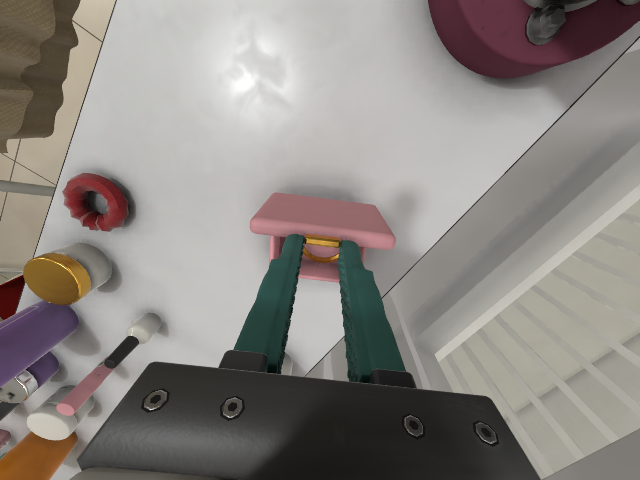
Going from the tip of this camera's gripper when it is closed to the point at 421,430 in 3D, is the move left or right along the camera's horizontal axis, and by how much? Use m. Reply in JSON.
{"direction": "right", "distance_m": 0.020}

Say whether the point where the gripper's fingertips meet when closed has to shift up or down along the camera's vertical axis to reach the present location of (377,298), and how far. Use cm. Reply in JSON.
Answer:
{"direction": "down", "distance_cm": 1.9}

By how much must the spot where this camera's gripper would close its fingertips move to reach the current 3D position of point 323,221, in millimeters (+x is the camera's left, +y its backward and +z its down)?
(-2, -7, -19)

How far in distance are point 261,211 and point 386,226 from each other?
9.0cm

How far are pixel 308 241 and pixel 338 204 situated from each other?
0.233 feet

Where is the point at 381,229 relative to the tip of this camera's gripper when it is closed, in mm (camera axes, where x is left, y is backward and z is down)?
(-42, -7, -13)

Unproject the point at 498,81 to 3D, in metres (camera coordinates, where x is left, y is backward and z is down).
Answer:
(-0.169, -0.238, -0.150)

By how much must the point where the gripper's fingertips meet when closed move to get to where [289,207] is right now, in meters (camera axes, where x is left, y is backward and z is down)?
(0.024, -0.026, -0.031)

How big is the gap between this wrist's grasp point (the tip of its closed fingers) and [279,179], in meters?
0.138

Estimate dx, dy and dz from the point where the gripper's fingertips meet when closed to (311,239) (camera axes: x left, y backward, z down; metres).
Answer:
(0.006, 0.008, -0.006)

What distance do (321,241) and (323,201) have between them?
0.234ft

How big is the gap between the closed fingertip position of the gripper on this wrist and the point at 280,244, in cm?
13.8

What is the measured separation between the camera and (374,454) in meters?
0.046

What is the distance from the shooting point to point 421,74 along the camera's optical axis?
0.238m

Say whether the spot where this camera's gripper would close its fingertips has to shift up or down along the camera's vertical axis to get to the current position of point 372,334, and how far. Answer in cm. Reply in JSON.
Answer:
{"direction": "down", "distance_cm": 2.7}

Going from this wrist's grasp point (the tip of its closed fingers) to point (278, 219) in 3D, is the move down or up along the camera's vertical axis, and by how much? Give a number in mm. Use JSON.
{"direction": "up", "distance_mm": 20}

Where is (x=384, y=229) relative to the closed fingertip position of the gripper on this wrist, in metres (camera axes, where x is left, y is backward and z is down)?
(-0.044, -0.007, -0.013)

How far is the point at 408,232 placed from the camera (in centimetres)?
29.6

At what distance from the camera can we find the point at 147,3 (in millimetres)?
222

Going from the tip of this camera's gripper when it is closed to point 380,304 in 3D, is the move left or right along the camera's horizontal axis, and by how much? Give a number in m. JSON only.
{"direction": "right", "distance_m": 0.024}
